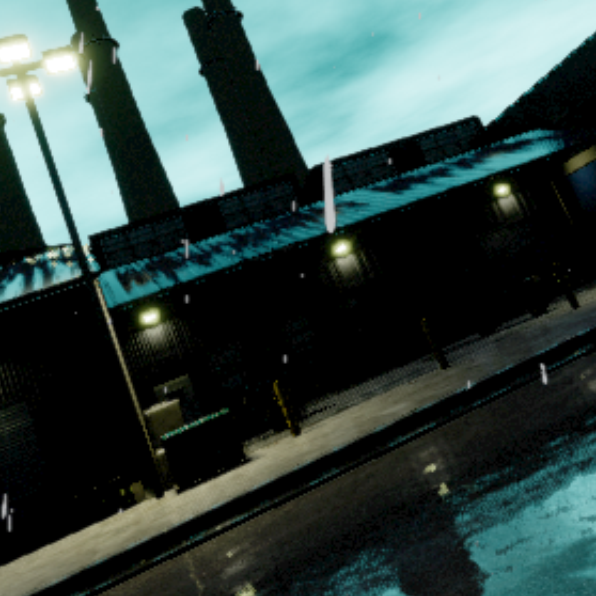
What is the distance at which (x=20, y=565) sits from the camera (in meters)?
13.1

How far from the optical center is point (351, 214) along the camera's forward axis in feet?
90.5

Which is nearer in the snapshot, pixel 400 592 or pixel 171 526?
pixel 400 592

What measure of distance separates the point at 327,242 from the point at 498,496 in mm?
26590

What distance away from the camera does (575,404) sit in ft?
26.5

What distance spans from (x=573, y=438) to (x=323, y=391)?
21312mm

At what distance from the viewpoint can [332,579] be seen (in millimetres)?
5752

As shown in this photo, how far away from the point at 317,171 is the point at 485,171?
10.3 metres

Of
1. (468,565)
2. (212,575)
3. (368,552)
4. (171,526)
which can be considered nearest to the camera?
(468,565)

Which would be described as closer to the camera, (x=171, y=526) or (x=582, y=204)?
(x=171, y=526)

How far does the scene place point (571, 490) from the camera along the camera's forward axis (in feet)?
17.6

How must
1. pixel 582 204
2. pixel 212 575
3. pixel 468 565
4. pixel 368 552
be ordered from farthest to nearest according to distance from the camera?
pixel 582 204
pixel 212 575
pixel 368 552
pixel 468 565

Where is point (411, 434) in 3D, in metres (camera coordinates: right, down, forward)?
(1.67, 1.91, 10.38)

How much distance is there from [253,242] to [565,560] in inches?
938

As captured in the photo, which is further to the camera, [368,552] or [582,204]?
[582,204]

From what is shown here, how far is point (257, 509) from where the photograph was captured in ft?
31.9

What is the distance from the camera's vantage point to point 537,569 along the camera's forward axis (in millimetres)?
4306

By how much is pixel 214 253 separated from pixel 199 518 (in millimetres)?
18460

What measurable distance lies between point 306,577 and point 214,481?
23.8ft

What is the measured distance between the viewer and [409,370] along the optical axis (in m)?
22.0

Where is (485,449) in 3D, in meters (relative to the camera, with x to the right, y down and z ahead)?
(2.08, 1.60, 7.82)

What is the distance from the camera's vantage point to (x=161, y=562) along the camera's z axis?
30.4 ft

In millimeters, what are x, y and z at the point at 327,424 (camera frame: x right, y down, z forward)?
(639, 2493, 14752)
